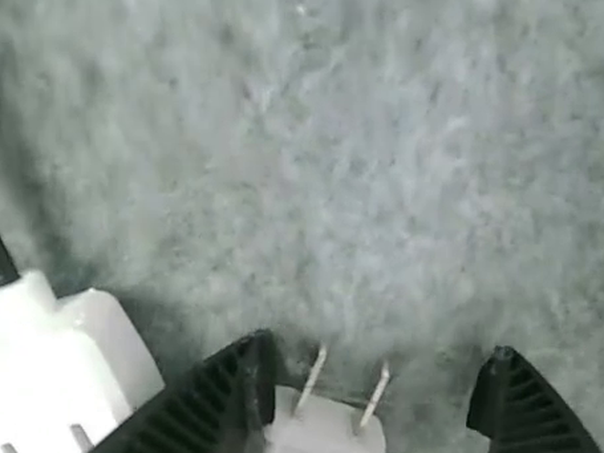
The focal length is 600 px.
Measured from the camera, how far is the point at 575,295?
122mm

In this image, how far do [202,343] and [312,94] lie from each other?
5.3 cm

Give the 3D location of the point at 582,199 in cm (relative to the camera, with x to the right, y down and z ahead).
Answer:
(5.5, -0.5, 11.6)

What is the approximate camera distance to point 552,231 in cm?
11.8

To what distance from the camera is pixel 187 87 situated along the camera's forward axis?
10.5cm

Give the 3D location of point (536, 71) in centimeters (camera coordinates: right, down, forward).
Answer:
(4.2, -2.8, 10.8)

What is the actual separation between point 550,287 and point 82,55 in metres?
0.098

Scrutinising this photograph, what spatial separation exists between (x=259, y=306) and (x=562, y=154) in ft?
0.213

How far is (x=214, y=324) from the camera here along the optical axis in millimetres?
118

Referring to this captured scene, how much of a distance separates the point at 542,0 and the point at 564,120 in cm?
2.2

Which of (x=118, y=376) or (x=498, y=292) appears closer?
(x=118, y=376)

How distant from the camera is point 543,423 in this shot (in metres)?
0.099

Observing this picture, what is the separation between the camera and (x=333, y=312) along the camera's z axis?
0.119 metres

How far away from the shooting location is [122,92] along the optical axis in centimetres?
10.5

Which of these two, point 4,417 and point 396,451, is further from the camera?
point 396,451

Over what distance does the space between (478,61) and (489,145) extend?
0.015 m

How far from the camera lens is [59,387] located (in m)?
0.096

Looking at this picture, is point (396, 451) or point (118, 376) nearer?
point (118, 376)

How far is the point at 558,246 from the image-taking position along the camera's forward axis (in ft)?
0.390

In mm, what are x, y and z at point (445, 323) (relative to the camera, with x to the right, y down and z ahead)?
(30, 20, 122)

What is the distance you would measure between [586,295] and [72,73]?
0.351 feet
